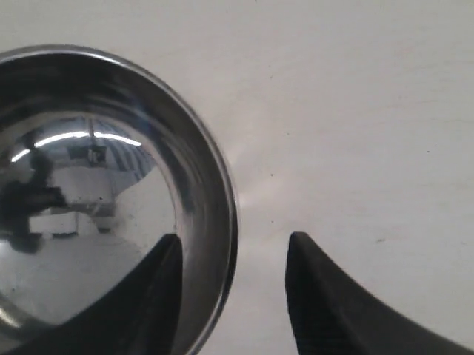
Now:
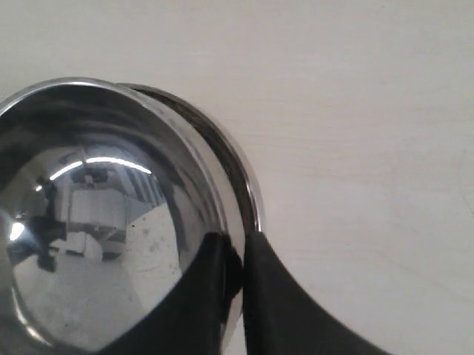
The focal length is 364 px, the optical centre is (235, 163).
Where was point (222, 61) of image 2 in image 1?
out of view
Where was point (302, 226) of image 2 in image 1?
out of view
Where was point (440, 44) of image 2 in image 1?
[33, 11]
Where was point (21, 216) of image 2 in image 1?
out of view
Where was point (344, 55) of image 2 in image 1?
out of view
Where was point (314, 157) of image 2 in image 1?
out of view
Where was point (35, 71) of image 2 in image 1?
out of view
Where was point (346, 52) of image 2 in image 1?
out of view
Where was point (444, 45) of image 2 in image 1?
[37, 11]
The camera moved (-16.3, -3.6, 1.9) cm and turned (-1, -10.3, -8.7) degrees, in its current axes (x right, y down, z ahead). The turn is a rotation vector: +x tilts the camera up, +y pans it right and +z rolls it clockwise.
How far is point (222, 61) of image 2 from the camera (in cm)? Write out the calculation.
Match in image 1: out of view, so can't triangulate
Depth ≈ 22.1 cm
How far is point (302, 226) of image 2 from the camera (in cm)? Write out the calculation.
Match in image 1: out of view, so can't triangulate
Depth ≈ 21.0 cm
